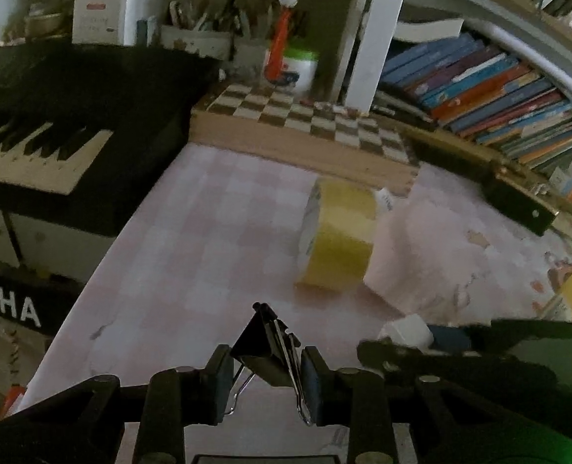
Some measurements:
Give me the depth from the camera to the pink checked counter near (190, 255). Around 29.8 centimeters
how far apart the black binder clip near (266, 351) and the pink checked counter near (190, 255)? Around 17.6 centimeters
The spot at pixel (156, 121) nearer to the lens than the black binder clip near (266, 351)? No
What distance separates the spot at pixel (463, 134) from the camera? Around 62.0 centimeters
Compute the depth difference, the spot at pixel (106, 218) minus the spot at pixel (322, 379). Around 21.5 centimeters
